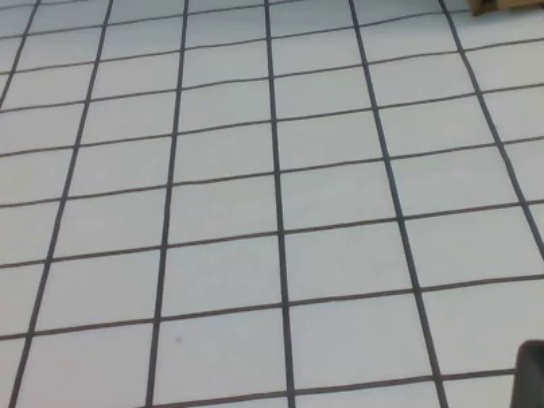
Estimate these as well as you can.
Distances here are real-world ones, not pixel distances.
- I'd like to know the distance between point (109, 142) and point (492, 139).
- 17.5 cm
- How do point (109, 142) and point (202, 234) compare, which is closer to the camera?
- point (202, 234)
- How far off is point (101, 123) from whoever took this picture?
- 40.0 cm
